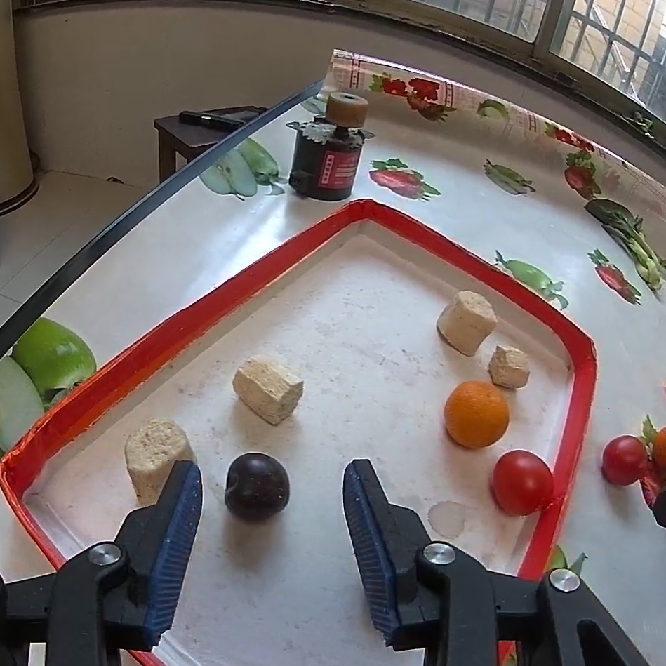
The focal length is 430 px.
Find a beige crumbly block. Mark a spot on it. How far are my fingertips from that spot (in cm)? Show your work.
Where the fingertips would meet: at (270, 473), depth ≈ 13.1 cm
Beige crumbly block: at (267, 385), depth ≈ 19.5 cm
Ahead = object depth - fingertip depth = 19.5 - 13.1 = 6.4 cm
Right of the fingertips ≈ -0.2 cm
Down from the fingertips ≈ -2.3 cm
Distance = √(ahead² + right² + down²) = √(6.4² + (-0.2)² + (-2.3)²) = 6.8 cm
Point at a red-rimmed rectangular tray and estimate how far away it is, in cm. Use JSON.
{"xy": [170, 344], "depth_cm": 20.8}
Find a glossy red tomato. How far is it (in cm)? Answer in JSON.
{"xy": [521, 474], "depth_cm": 17.7}
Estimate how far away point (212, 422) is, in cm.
20.5
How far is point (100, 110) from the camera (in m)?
1.47
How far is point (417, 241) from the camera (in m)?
0.30
